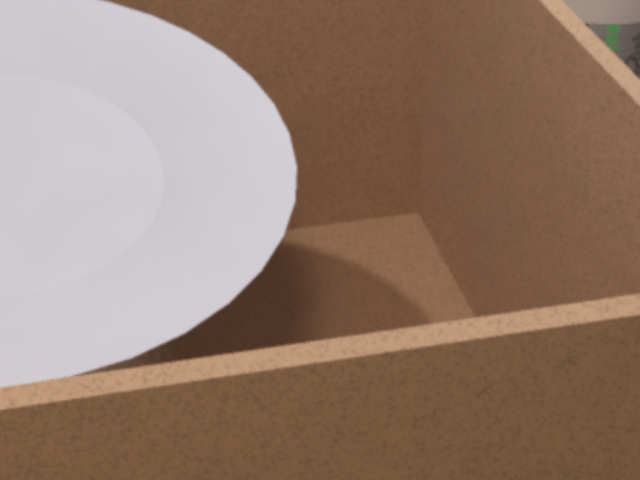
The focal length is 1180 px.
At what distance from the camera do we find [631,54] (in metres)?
0.556

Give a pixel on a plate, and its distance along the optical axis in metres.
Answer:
(15,187), 0.397 metres

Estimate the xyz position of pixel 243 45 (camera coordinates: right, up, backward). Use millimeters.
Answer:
(-35, 89, -540)

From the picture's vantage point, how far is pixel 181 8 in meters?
0.523

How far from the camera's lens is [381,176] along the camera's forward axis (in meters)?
0.599

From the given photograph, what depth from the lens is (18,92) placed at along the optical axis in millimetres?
437

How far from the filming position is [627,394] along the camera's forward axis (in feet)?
0.967

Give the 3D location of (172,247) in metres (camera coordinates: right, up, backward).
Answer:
(-0.047, -0.002, -0.377)

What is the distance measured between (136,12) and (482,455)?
0.252 metres

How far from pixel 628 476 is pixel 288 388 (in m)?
0.104

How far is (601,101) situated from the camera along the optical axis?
38.9cm

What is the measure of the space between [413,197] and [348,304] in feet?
0.280

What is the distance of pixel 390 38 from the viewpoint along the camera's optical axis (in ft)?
1.825

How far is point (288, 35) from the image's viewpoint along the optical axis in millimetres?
543
